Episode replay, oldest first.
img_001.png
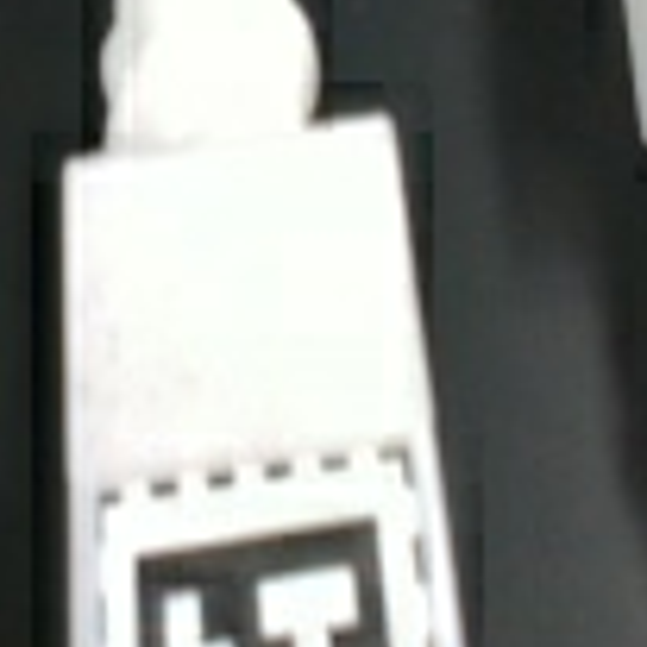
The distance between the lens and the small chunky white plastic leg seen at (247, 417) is 0.08m.
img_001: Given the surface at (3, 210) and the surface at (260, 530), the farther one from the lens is the surface at (3, 210).
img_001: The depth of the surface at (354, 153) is 0.09m.
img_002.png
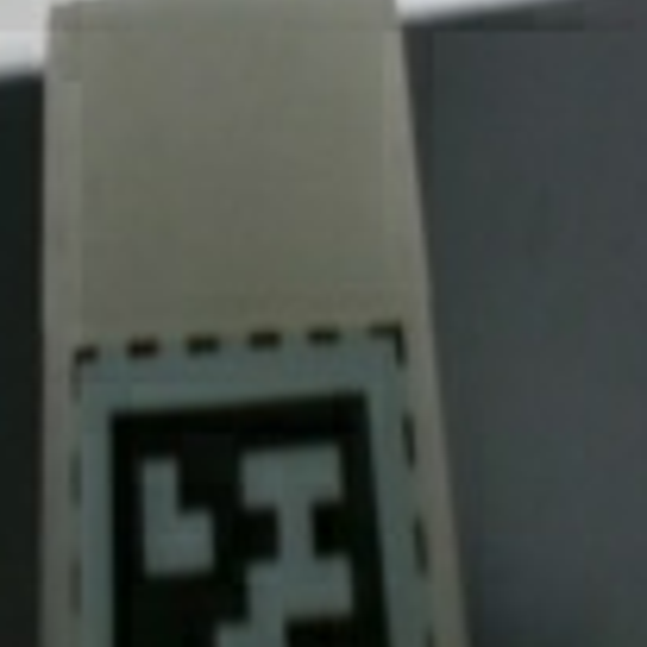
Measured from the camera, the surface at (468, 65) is 0.24m away.
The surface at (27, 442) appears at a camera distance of 0.26m.
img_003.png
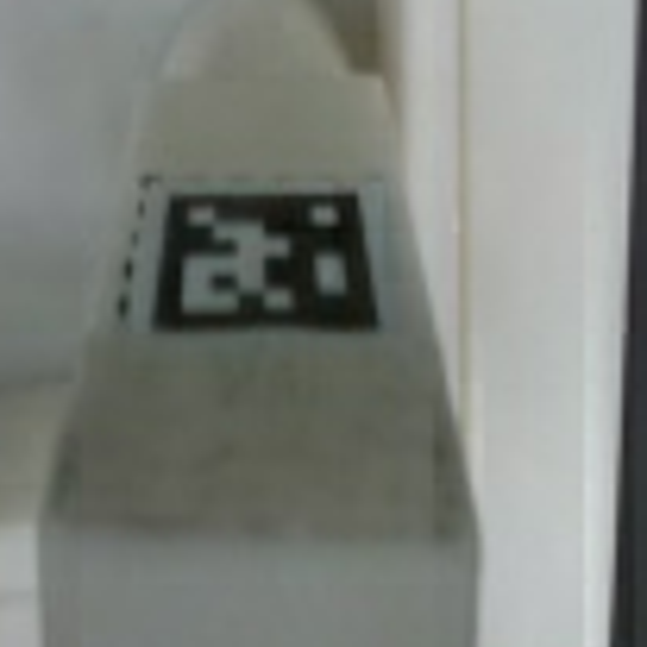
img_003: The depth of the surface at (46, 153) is 0.16m.
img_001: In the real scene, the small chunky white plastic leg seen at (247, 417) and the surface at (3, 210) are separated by 0.05m, point to point.
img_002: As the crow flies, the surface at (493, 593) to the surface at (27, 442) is 0.15m.
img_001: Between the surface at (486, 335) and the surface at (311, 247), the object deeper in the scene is the surface at (486, 335).
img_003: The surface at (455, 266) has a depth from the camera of 0.14m.
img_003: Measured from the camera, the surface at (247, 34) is 0.14m away.
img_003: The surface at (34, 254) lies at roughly 0.16m from the camera.
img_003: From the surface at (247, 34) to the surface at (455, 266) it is 0.03m.
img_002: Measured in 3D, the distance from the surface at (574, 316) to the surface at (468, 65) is 0.06m.
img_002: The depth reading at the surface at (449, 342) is 0.28m.
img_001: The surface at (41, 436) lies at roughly 0.11m from the camera.
